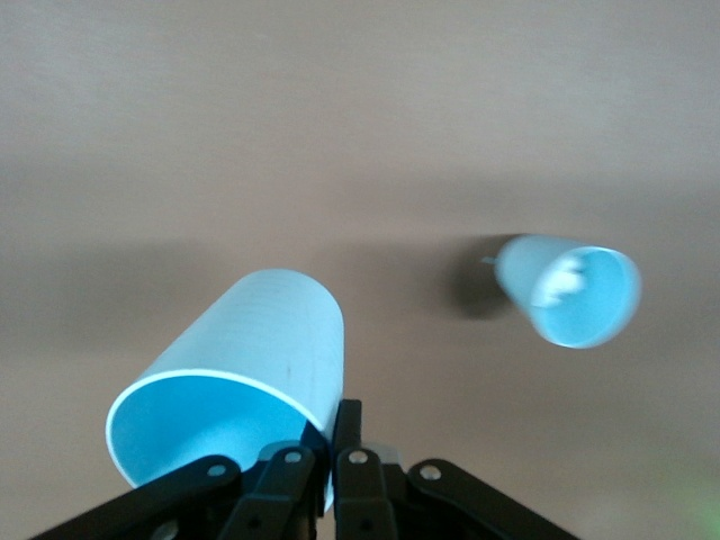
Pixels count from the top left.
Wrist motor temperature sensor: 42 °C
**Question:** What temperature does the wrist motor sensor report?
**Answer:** The wrist motor sensor reports 42 °C.

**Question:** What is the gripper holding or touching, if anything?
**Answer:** A light blue cup

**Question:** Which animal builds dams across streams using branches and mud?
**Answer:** Beavers build dams across streams using branches and mud.

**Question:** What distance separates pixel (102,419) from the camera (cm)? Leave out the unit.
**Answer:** 36.6

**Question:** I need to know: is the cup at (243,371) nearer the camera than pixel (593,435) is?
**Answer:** yes

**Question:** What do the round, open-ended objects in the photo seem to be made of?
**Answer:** They look like they are made of paper or thin plastic.

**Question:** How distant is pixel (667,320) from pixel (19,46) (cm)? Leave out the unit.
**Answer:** 56.7

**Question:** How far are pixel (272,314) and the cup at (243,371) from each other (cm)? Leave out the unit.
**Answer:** 3.5

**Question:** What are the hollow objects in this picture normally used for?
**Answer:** They are normally used for holding drinks.

